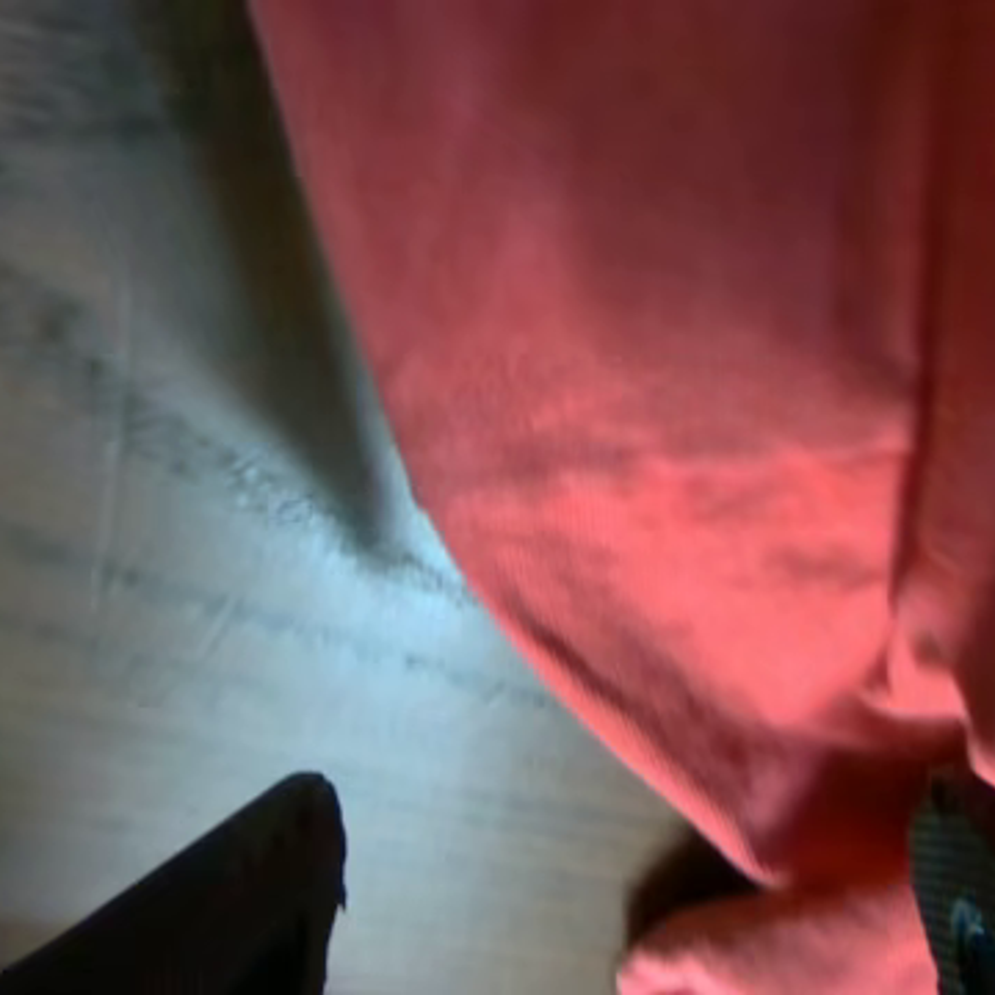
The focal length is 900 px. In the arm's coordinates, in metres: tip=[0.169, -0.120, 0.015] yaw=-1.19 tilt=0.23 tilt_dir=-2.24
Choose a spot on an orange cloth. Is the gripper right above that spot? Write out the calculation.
Orange cloth: pixel (932, 333)
Spot straight below the gripper: (600, 642)
Error right in the picture ~ 0.036 m
Error up in the picture ~ 0.042 m
Picture right, in the arm's axes = (cos(yaw), sin(yaw)) = (cos(-1.19), sin(-1.19)) = (0.372, -0.928)
Picture up, in the arm's axes = (-sin(yaw), cos(yaw)) = (0.928, 0.372)
Move = error right * picture right + error up * picture up = 0.036 * (0.372, -0.928) + 0.042 * (0.928, 0.372) = (0.052, -0.018) m
Target = tip + move = (0.169, -0.120) + (0.052, -0.018) = (0.221, -0.138) m
Distance to move = sqrt(0.052**2 + (-0.018)**2) = 0.055 m
Lined up (within 0.02 m)? 0.055 >= 0.02, so no
